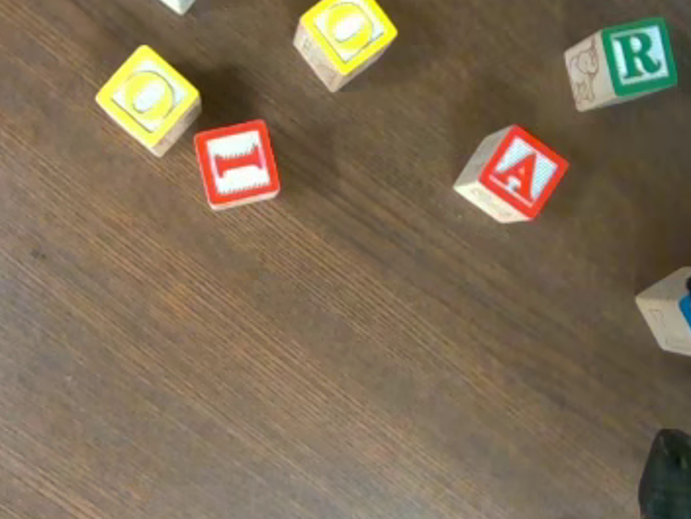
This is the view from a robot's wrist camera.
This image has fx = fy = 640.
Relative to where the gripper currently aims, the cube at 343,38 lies 2.2 cm right and 3.8 cm up.
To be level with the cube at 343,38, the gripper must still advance 20.3 cm.
